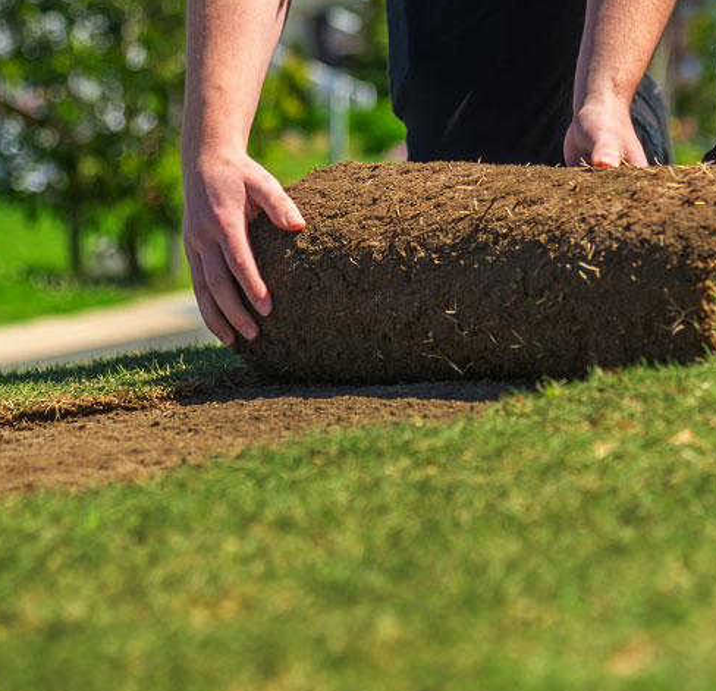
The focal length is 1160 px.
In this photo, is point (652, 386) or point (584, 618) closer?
point (584, 618)

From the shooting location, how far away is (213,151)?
262 cm

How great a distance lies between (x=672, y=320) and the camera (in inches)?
86.4

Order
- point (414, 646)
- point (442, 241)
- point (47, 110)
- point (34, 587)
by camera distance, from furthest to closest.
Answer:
point (47, 110)
point (442, 241)
point (34, 587)
point (414, 646)

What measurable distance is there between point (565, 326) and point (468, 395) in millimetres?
241

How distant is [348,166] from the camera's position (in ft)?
9.67

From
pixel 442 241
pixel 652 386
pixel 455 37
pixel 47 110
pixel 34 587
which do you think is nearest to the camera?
pixel 34 587

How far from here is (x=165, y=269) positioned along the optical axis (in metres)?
12.5

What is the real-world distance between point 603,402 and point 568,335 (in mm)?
405

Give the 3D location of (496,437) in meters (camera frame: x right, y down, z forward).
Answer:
(0.22, 0.15, 1.83)

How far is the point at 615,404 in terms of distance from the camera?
192 cm

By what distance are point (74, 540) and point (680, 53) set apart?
30.8 m

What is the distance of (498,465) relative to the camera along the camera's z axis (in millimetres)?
1672

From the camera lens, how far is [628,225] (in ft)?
7.29

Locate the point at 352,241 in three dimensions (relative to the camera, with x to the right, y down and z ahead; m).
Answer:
(-0.01, -0.24, 2.62)

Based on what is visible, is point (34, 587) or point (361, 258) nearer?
point (34, 587)

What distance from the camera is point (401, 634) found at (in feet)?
3.88

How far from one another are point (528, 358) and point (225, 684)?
1.41 metres

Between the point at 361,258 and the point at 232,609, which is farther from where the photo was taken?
the point at 361,258

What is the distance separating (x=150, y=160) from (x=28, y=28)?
1.87 meters

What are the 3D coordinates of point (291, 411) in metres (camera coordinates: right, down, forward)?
(-0.13, 0.13, 2.35)

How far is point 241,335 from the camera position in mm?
2867

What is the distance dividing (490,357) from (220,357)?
1.25 m
